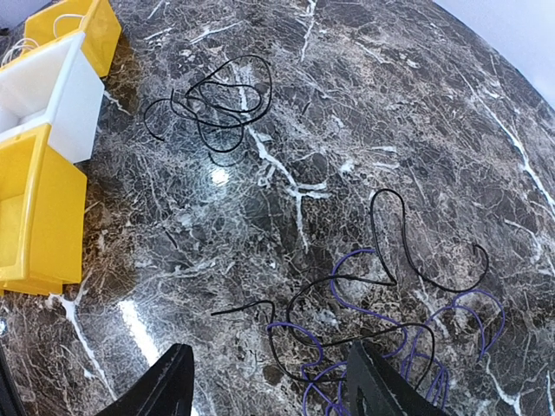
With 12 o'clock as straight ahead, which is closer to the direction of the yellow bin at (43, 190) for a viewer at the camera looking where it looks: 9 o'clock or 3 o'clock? 9 o'clock
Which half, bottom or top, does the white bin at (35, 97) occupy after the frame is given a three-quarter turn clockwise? bottom
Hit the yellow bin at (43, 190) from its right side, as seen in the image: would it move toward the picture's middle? no
